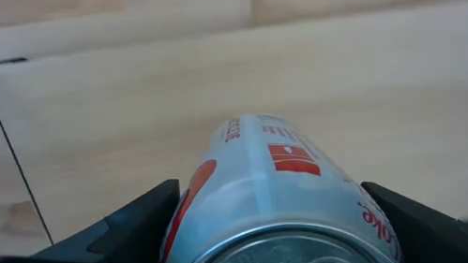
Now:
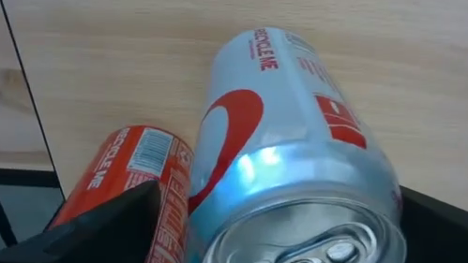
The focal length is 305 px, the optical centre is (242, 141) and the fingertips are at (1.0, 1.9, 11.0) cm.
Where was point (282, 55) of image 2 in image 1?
[247, 128]
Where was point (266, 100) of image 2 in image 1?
[220, 161]
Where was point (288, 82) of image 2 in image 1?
[244, 143]
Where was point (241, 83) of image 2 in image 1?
[210, 157]
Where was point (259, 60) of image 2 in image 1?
[226, 136]
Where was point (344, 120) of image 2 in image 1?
[296, 156]
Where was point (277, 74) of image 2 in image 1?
[237, 141]
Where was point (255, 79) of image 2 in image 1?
[219, 149]
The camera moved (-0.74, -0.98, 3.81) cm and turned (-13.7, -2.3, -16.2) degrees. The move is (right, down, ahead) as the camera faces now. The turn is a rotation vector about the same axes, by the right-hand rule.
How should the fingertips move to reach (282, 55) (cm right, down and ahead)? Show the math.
In image 1: (247, 128)
Lens distortion: small
Corrected for the turn = (247, 128) rotated by (13.7, 2.3, 16.2) degrees = (274, 57)
Parallax in x = 274 − 282 = -8 px, too small to triangulate
Estimated depth ≈ 12.5 cm
Right of the camera = (x − centre x) × depth ÷ focal length = (282 − 242) × 12.5 ÷ 305 = 1.6 cm
Down from the camera = (y − centre y) × depth ÷ focal length = (55 − 141) × 12.5 ÷ 305 = -3.5 cm
Offset = (right, down, depth) − fingertips = (1.6, -3.5, 12.5) − (1.0, 1.9, 11.0) = (0.6, -5.4, 1.5) cm
Would the fingertips close on that exact spot? no
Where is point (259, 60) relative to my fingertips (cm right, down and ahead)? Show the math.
In image 1: (226, 136)
Lens distortion: small
Corrected for the turn = (226, 136) rotated by (13.7, 2.3, 16.2) degrees = (250, 60)
Parallax in x = 250 − 259 = -9 px, too small to triangulate
Estimated depth ≈ 12.4 cm
Right of the camera = (x − centre x) × depth ÷ focal length = (259 − 242) × 12.4 ÷ 305 = 0.7 cm
Down from the camera = (y − centre y) × depth ÷ focal length = (60 − 141) × 12.4 ÷ 305 = -3.3 cm
Offset = (right, down, depth) − fingertips = (0.7, -3.3, 12.4) − (1.0, 1.9, 11.0) = (-0.3, -5.2, 1.4) cm
Would the fingertips close on that exact spot? no
